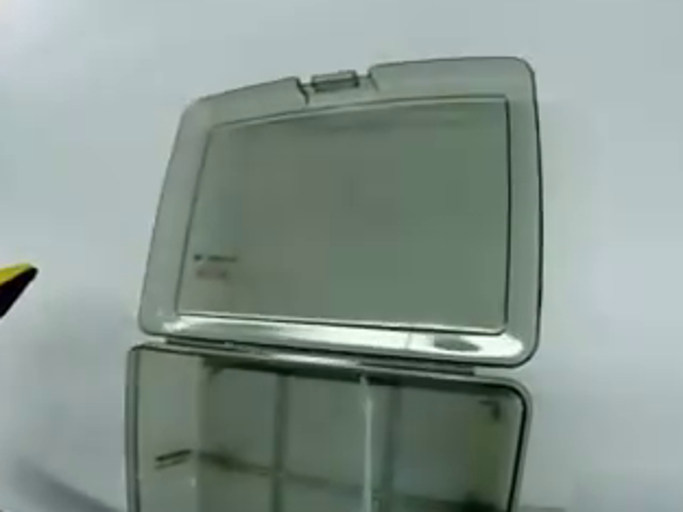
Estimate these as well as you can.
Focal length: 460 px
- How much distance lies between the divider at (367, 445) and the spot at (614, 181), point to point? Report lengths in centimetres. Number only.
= 15.3
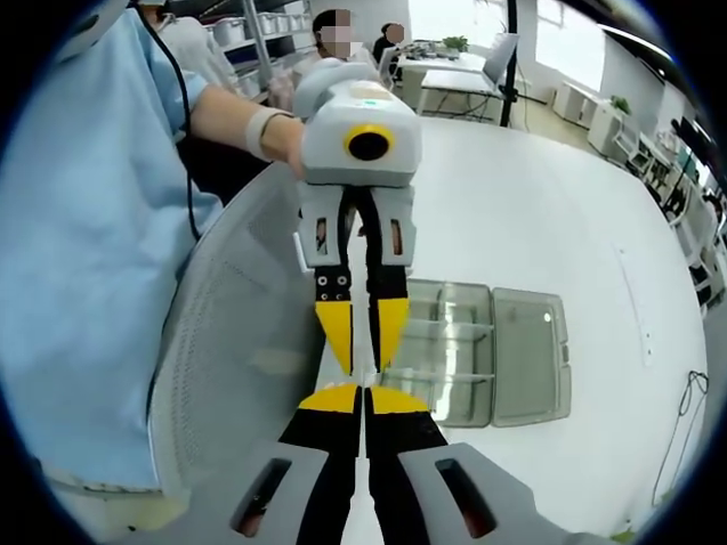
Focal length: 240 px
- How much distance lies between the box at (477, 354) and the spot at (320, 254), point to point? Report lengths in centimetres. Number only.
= 22.6
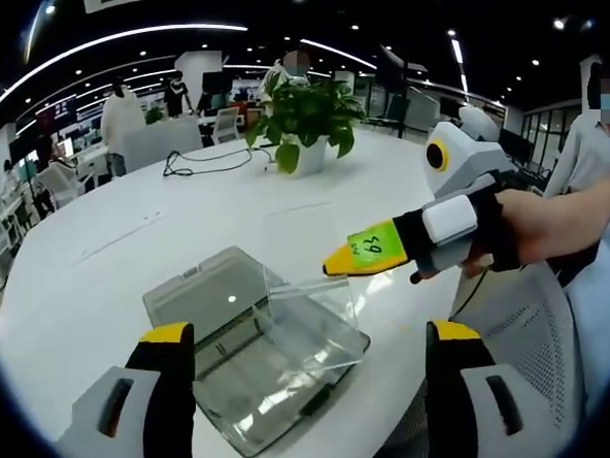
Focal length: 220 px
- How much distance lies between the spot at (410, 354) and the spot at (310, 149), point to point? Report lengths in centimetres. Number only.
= 56.9
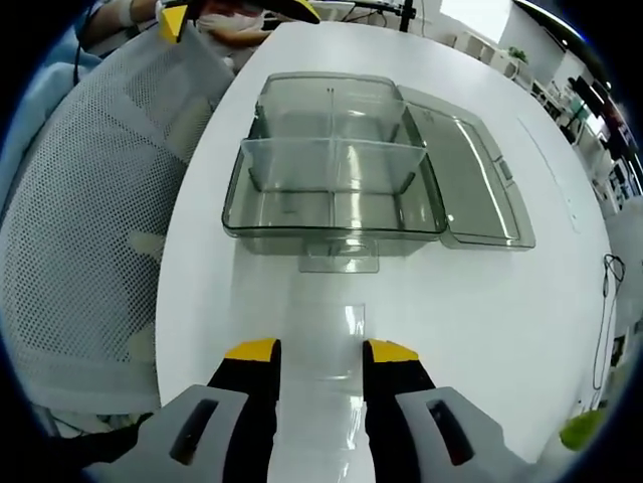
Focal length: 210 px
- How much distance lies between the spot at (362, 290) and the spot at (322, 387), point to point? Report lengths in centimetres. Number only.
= 6.9
